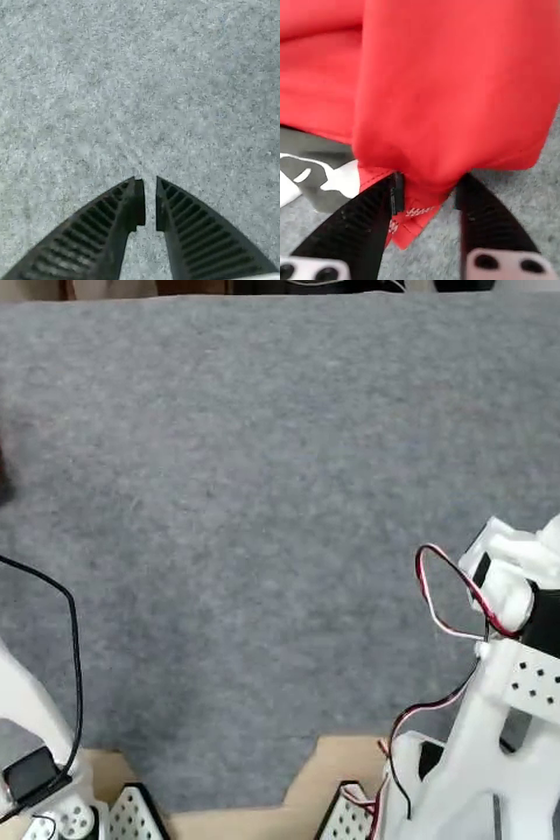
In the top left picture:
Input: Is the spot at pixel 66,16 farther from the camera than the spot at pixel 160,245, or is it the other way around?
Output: The spot at pixel 66,16, it's more distant.
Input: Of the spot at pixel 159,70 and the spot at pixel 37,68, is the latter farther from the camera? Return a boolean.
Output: true
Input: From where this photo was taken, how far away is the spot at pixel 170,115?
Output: 10.3 in from the camera.
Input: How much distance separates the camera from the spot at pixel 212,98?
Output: Somewhere near 9.8 in.
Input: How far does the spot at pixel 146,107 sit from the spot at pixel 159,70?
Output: Estimated: 1.2 in.
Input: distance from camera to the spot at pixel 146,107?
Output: Around 10.6 in.
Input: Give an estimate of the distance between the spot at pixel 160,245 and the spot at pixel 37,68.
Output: Around 7.3 in, point to point.
